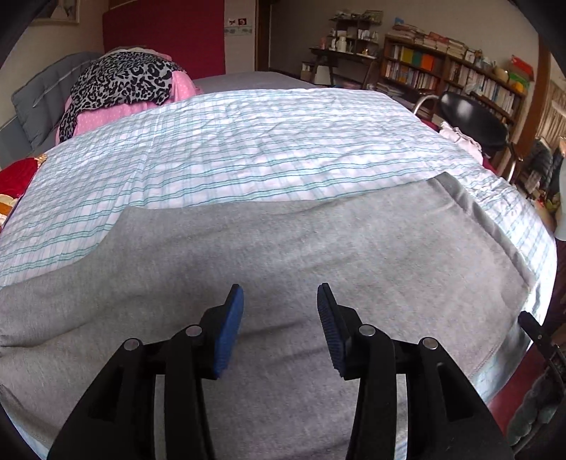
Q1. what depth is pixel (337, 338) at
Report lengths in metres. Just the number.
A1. 0.076

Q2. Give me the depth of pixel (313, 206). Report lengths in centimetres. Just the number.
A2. 23.9

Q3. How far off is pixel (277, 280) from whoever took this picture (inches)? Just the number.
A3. 7.1

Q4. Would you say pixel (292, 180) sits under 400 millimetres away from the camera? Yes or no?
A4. yes

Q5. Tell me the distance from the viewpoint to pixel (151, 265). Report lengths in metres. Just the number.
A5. 0.176

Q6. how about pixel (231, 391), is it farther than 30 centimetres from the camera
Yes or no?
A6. no

